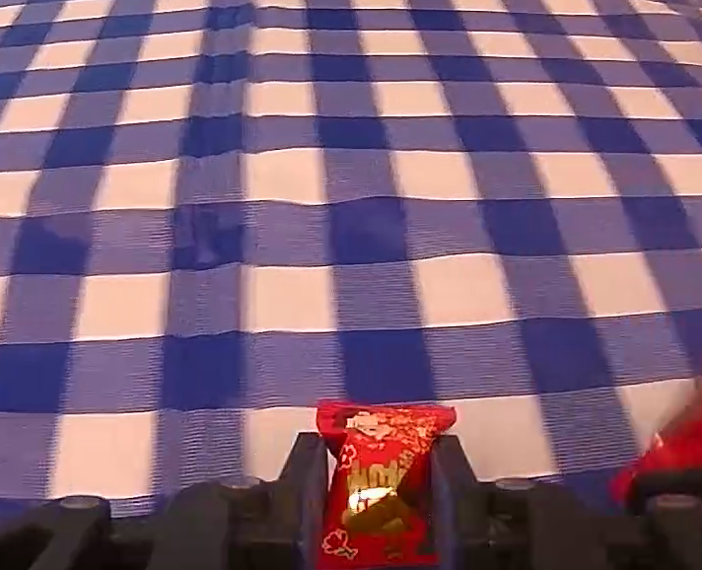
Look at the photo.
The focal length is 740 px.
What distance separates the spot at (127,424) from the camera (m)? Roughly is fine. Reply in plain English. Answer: That's 0.20 metres.
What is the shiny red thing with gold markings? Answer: A small wrapped packet, possibly candy
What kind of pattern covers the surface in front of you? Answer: It has a blue and white checked pattern.
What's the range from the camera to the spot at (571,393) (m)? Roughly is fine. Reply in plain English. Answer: The camera is 0.21 metres from the spot at (571,393).
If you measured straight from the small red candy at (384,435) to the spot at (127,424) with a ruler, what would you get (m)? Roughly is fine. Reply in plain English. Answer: Straight line: 0.08 metres.
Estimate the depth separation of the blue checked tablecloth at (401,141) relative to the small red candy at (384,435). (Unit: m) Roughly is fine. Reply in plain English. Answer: Close to 0.13 metres.
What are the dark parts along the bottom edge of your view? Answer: Your gripper's fingers
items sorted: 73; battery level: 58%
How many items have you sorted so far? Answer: 73 items
